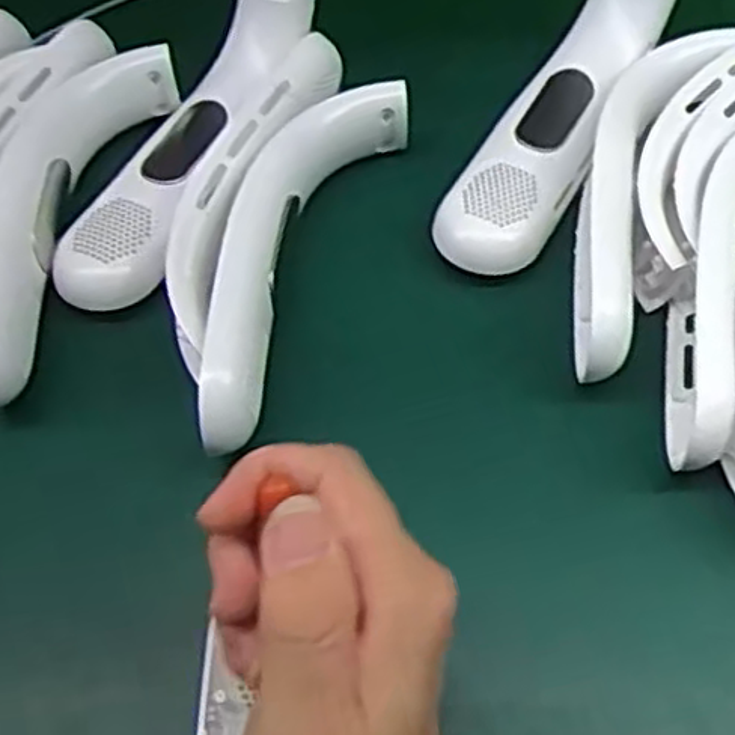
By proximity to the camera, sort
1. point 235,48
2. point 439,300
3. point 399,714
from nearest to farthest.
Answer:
point 399,714
point 439,300
point 235,48

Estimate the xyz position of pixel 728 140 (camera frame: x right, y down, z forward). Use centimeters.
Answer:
(16.3, -10.3, 44.2)

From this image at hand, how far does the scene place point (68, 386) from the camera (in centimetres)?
43.0

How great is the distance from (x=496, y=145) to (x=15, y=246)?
23.2 cm

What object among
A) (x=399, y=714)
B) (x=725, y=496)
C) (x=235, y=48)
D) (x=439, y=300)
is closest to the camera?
(x=399, y=714)

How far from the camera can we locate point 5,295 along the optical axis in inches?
16.31

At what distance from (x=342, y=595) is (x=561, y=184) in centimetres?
28.5

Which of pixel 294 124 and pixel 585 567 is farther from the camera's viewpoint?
pixel 294 124

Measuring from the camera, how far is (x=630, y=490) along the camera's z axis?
0.41 meters

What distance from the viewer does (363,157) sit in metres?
0.49

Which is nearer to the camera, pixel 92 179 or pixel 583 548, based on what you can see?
pixel 583 548

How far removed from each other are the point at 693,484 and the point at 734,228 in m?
0.11

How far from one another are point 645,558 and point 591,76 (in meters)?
0.25

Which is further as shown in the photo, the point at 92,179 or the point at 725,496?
the point at 92,179

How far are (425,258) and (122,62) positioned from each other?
18.4 centimetres

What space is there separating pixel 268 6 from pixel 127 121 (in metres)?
0.09

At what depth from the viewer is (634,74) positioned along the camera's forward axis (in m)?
0.47

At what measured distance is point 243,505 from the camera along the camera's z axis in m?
0.27

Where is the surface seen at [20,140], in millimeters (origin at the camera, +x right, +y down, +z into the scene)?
(-164, -107, 450)

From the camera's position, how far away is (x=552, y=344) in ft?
1.42

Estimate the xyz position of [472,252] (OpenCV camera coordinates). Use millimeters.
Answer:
(48, -53, 447)

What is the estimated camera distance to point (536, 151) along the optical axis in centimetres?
47.0

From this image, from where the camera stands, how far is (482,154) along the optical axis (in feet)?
1.55
